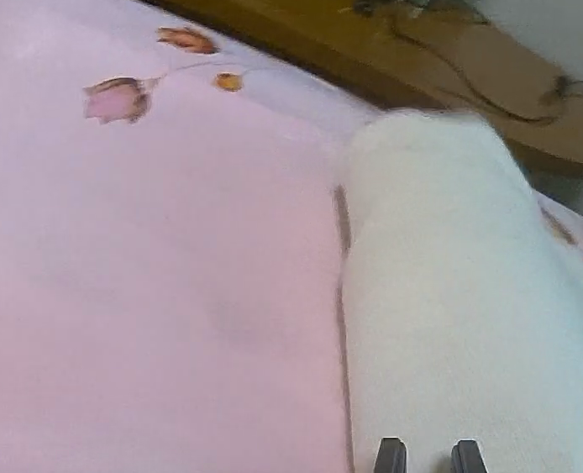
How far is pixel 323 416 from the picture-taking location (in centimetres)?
19.0

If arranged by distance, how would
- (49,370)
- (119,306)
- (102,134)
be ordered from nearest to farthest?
1. (49,370)
2. (119,306)
3. (102,134)

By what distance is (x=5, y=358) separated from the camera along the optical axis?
158 millimetres

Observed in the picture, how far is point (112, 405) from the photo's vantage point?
16.3cm

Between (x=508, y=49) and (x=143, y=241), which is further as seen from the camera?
(x=508, y=49)

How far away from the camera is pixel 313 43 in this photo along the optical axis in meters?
0.632

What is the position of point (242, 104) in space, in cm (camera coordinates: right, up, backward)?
(-2.5, 6.4, -30.3)

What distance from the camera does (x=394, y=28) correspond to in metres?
0.752

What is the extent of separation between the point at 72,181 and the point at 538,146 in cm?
63.0

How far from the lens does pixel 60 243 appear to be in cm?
19.4

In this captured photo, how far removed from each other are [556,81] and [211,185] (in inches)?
34.38

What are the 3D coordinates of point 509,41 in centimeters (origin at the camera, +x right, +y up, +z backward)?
(35.3, 33.8, -98.1)

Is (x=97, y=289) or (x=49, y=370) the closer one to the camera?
(x=49, y=370)

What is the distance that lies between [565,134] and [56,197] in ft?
2.490

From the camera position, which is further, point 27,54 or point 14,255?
point 27,54

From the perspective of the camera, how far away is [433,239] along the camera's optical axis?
20.8 centimetres

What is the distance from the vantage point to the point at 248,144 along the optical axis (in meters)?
0.278

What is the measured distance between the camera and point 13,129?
219mm

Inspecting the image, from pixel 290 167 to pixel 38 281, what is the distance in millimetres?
133

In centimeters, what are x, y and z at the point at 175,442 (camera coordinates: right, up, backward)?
(-3.3, -5.4, -16.3)

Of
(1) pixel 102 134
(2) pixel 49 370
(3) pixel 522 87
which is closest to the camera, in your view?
(2) pixel 49 370

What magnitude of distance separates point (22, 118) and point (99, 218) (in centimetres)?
5.9
